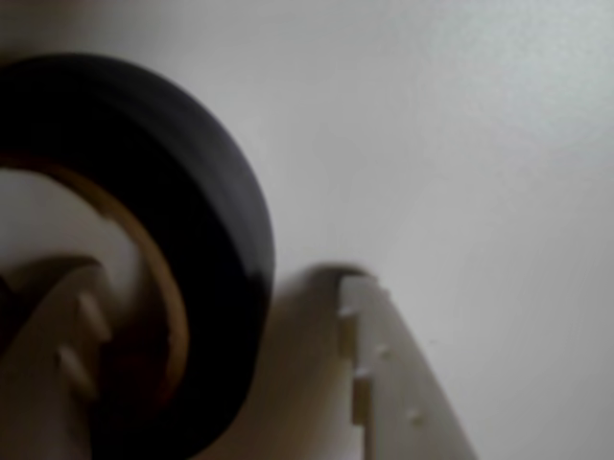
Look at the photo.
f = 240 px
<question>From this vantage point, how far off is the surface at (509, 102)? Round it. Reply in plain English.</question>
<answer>Seen from the camera, the surface at (509, 102) lies at a depth of 9 cm.</answer>
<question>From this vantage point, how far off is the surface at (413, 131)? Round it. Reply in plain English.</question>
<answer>Seen from the camera, the surface at (413, 131) lies at a depth of 10 cm.</answer>
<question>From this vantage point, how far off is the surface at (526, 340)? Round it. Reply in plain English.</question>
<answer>Seen from the camera, the surface at (526, 340) lies at a depth of 12 cm.</answer>
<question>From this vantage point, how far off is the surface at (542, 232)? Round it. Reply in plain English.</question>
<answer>Seen from the camera, the surface at (542, 232) lies at a depth of 11 cm.</answer>
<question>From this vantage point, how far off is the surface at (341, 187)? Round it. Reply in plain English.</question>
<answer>Seen from the camera, the surface at (341, 187) lies at a depth of 10 cm.</answer>
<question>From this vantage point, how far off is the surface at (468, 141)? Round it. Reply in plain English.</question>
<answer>Seen from the camera, the surface at (468, 141) lies at a depth of 10 cm.</answer>
